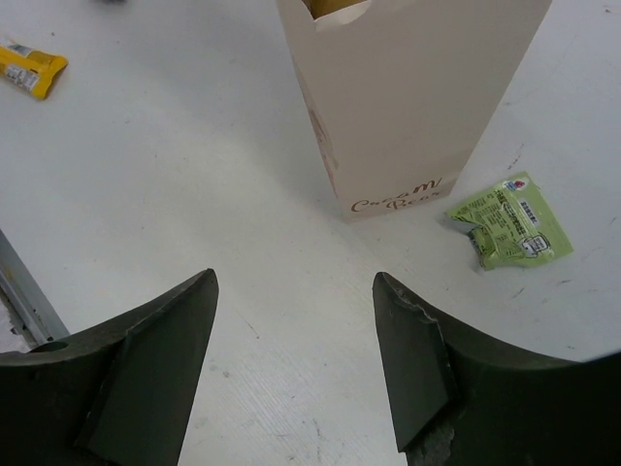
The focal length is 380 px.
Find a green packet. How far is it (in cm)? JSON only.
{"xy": [507, 220], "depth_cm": 37.2}
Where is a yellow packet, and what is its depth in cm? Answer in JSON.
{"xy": [26, 67], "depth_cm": 49.6}
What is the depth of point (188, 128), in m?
0.458
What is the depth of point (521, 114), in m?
0.403
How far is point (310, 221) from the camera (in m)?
0.408
